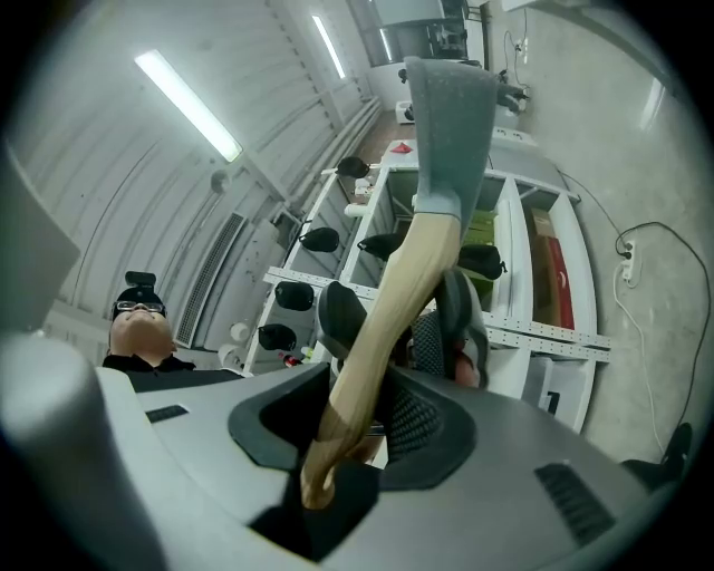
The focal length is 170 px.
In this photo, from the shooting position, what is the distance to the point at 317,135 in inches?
86.22

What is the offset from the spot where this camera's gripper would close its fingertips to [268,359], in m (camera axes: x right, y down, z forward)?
(-0.569, 0.435, 0.874)

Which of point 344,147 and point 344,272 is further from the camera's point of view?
point 344,147

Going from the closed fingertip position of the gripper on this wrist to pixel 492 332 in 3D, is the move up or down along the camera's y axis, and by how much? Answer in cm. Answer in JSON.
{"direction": "down", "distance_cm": 14.7}

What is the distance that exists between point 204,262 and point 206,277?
5.29 inches

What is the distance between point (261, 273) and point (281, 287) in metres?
0.973

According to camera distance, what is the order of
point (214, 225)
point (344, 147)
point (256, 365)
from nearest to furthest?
1. point (256, 365)
2. point (214, 225)
3. point (344, 147)

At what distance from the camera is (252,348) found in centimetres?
89.8

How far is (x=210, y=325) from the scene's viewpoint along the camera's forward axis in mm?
1260

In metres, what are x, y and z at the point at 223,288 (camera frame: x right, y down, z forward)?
(-1.246, 0.031, 1.350)

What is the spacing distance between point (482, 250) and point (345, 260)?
4.202 ft

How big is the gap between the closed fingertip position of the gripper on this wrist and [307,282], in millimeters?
878

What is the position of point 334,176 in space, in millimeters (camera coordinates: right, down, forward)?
(-186, -897, 1257)

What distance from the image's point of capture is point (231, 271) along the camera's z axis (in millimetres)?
1391

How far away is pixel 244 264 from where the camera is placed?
145.8 cm

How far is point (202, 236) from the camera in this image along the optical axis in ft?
4.154

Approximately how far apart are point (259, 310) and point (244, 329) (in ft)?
2.042

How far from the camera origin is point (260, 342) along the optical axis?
2.670ft

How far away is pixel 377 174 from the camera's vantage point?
117.1 centimetres

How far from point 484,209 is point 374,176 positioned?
941 mm

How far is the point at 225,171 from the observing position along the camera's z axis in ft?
3.287

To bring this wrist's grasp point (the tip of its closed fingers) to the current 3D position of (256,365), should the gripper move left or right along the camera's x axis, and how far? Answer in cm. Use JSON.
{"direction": "left", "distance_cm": 61.4}

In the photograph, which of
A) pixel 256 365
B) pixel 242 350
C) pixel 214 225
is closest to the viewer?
pixel 256 365

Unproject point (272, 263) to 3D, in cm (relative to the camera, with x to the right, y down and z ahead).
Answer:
(-91.6, -23.2, 173.2)

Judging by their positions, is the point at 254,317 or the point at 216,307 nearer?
the point at 216,307

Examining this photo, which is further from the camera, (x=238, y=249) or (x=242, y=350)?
(x=238, y=249)

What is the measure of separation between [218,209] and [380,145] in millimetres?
2672
